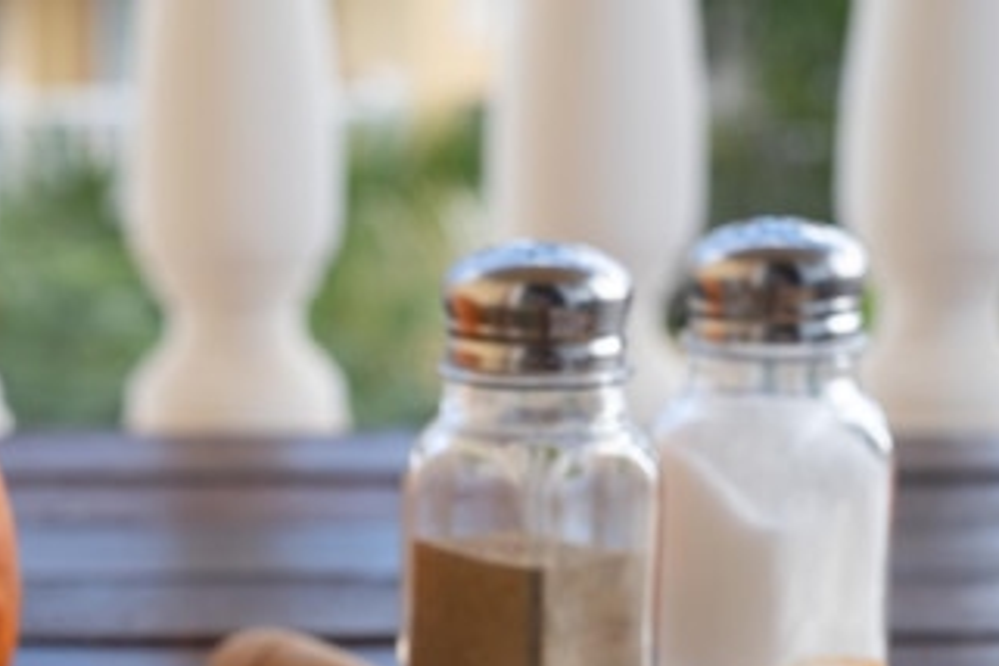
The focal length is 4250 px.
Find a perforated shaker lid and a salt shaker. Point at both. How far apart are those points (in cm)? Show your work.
Perforated shaker lid: at (536, 312), depth ≈ 85.1 cm
Salt shaker: at (530, 502), depth ≈ 88.0 cm
Offset in the image plane ≈ 3.7 cm
Depth offset = 88.0 − 85.1 = 2.9 cm
Total distance = √(offset in the image plane² + depth offset²) = √(3.7² + 2.9²) = 4.7 cm
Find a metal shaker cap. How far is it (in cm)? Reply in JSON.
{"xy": [776, 284], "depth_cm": 88.6}
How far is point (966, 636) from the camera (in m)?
0.991
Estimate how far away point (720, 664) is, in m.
0.893
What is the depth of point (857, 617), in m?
0.908
